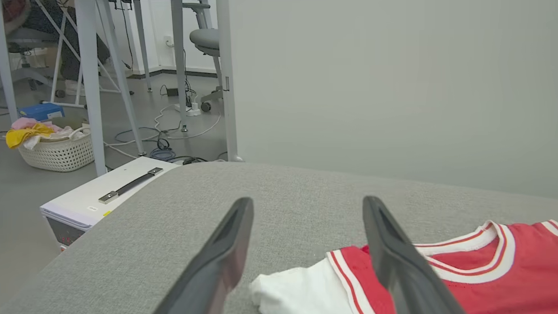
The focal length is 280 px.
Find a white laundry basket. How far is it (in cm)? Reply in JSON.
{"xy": [61, 156], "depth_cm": 108.2}
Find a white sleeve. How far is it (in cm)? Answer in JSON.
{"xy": [300, 299], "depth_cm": 22.7}
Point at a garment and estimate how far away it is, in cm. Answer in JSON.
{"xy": [557, 296], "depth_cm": 24.6}
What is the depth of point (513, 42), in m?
0.525
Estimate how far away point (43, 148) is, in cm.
104.8
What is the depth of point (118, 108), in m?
1.908
